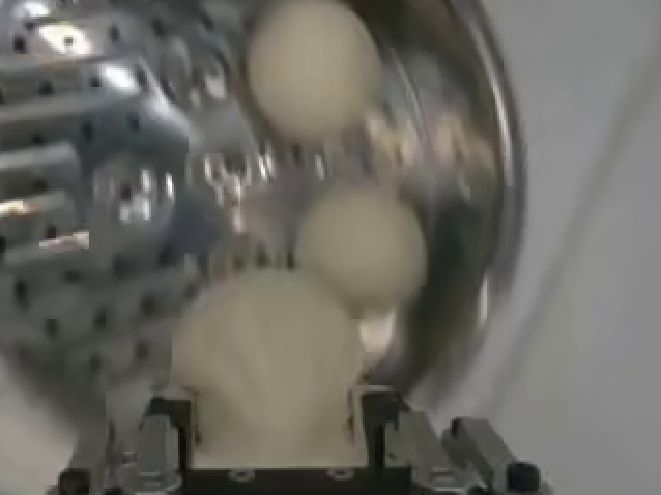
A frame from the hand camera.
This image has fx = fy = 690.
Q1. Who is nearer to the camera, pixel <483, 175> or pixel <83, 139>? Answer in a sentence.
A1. Of pixel <483, 175> and pixel <83, 139>, the shallower in depth is pixel <83, 139>.

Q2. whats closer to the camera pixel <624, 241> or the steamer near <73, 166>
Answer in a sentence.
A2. In the comparison between pixel <624, 241> and the steamer near <73, 166>, the closer to the camera is the steamer near <73, 166>.

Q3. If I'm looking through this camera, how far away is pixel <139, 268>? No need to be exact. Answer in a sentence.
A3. The distance from the camera to pixel <139, 268> is 345 millimetres.

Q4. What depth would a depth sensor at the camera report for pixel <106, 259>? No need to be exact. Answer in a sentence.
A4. Pixel <106, 259> has a depth from the camera of 337 millimetres.

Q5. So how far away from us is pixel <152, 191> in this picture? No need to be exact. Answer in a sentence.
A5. From where the picture was taken, pixel <152, 191> is about 351 millimetres away.

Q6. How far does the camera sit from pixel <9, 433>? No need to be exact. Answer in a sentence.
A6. Pixel <9, 433> sits 432 millimetres from the camera.

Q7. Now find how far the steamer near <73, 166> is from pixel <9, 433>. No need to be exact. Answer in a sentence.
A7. Pixel <9, 433> and the steamer near <73, 166> are 211 millimetres apart.

